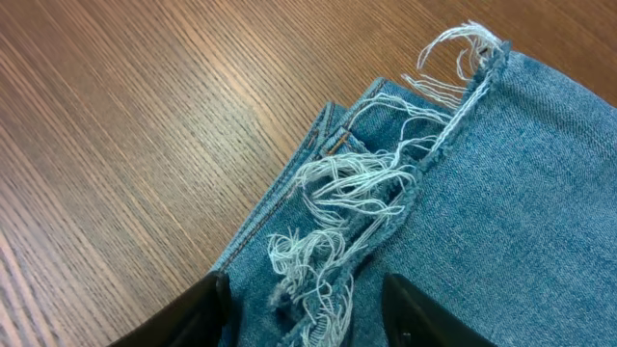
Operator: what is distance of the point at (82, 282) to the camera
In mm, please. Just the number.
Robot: 138
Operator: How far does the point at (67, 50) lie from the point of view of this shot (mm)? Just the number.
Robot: 170
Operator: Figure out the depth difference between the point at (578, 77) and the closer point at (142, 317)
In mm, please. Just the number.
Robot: 52
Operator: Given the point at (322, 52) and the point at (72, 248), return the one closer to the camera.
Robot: point at (72, 248)
